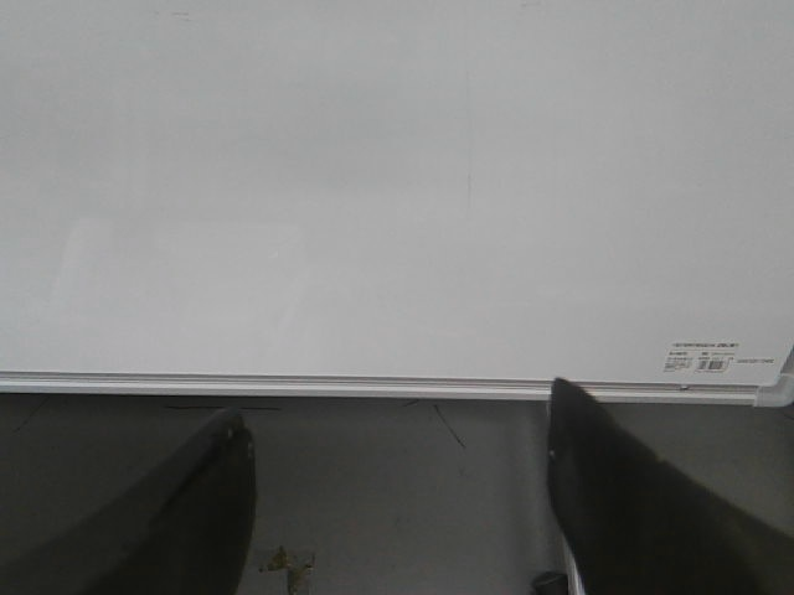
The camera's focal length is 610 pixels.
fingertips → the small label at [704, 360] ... 382 millimeters
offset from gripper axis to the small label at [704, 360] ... 212 millimeters right and 131 millimeters down
